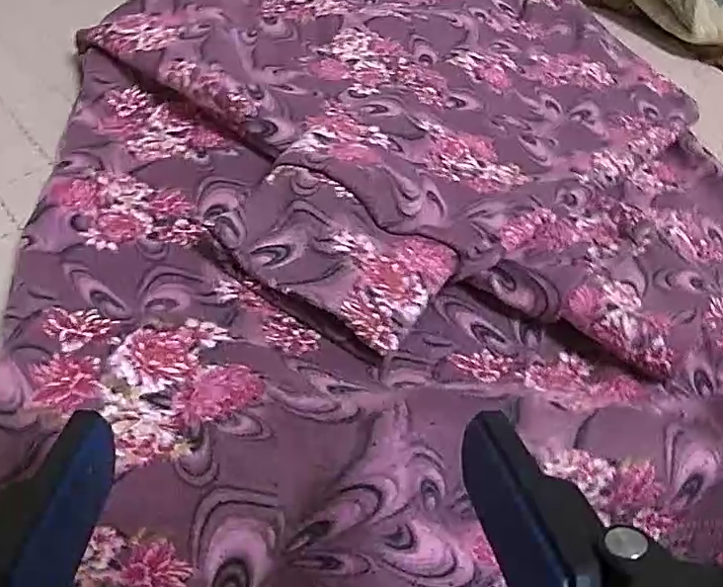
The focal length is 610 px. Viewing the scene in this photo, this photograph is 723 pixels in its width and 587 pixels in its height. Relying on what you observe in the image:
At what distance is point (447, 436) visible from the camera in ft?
0.60

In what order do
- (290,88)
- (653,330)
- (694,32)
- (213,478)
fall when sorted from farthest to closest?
(694,32) > (290,88) > (653,330) > (213,478)

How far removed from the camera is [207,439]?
0.584 ft

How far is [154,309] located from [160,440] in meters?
0.05

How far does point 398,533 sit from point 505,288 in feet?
0.39

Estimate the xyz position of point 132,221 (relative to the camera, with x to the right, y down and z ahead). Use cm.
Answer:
(-9.9, -3.1, 24.9)

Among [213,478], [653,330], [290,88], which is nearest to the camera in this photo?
[213,478]

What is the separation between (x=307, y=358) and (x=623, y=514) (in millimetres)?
126

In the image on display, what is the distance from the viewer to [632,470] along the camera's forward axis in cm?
18.0

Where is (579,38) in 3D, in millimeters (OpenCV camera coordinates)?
(183, -204, 443)

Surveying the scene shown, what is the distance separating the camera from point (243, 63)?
334 mm

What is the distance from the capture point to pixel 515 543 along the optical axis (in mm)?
88

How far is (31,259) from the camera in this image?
0.687ft

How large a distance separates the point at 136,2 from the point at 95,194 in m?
0.17

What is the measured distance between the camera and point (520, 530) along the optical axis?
0.09 metres

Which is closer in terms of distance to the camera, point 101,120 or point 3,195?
point 3,195

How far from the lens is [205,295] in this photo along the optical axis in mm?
234

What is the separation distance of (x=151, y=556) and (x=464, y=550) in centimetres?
9.4

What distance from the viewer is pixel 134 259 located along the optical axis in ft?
0.77

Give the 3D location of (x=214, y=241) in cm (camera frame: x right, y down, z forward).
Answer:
(-6.2, -2.2, 25.1)

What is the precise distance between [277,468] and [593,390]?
13.0 centimetres

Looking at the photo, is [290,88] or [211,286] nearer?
[211,286]

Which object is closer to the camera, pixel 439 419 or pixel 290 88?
pixel 439 419
